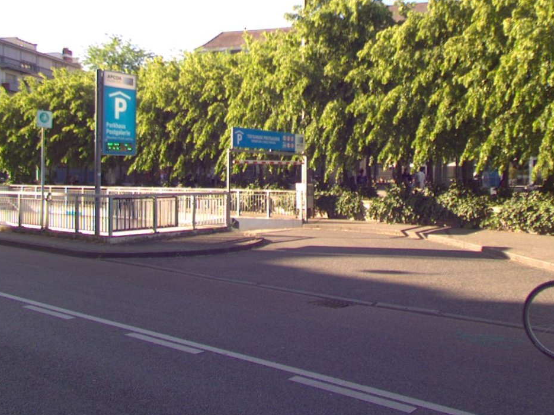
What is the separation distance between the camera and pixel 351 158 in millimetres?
18869

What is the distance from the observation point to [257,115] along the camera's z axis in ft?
75.7

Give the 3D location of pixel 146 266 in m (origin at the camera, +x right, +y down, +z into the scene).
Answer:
(-2.44, 1.07, 11.05)

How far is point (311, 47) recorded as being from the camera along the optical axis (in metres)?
19.7

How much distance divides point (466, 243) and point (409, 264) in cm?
303

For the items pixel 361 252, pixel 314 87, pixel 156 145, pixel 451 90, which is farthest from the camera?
pixel 156 145

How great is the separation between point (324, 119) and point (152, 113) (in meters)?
12.8

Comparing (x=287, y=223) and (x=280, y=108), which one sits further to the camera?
(x=280, y=108)

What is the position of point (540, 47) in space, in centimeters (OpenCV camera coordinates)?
(589, -350, 1331)

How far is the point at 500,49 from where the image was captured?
14996 mm

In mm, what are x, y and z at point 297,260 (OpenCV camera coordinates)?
(391, 991, 11677)

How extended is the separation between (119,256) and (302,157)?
10178 mm

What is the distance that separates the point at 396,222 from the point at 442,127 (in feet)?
12.0

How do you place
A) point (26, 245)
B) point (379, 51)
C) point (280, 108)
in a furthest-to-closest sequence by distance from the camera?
point (280, 108)
point (379, 51)
point (26, 245)

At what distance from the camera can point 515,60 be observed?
14.3 m

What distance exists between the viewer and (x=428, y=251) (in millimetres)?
12657

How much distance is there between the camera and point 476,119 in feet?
52.4

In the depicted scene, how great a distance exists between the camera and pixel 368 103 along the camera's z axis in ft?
57.6

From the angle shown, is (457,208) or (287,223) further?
(287,223)

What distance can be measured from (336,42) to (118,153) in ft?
29.8

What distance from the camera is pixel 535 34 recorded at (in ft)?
42.3

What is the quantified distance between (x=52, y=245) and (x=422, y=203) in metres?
10.4

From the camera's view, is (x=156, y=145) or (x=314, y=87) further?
(x=156, y=145)
